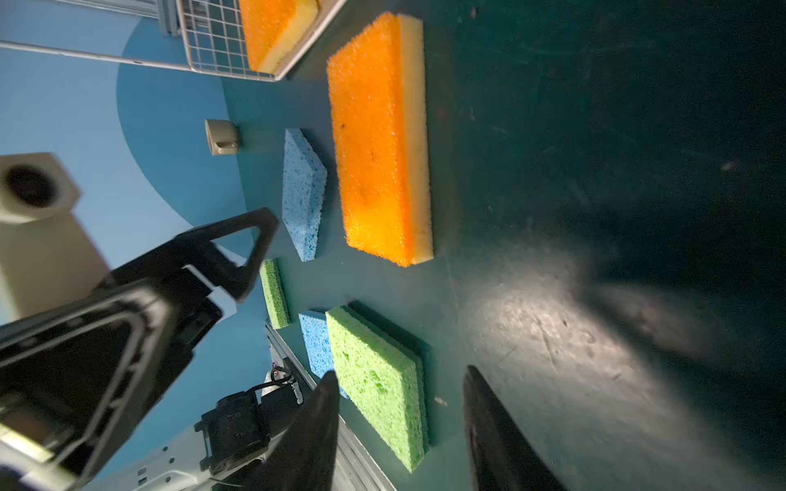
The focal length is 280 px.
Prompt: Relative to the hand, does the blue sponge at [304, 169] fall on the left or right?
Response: left

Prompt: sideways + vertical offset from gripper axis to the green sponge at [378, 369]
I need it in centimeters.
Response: left: 1.0 centimeters, down: 8.9 centimeters

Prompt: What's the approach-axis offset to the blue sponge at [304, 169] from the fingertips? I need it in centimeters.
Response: 19.9 centimeters

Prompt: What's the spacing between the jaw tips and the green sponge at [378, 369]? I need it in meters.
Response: 0.115 meters

